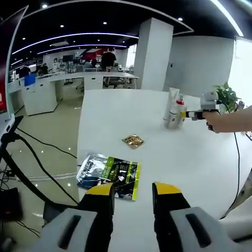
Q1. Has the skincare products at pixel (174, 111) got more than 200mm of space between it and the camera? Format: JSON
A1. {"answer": true}

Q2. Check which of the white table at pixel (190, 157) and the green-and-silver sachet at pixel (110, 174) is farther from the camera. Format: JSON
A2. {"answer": "white table"}

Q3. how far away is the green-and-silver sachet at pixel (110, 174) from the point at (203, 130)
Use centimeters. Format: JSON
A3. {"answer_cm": 55.2}

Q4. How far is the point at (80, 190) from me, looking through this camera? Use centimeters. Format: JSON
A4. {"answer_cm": 21.2}

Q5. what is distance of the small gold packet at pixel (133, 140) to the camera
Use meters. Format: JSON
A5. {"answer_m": 0.396}

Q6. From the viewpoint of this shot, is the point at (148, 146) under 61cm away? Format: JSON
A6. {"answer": true}

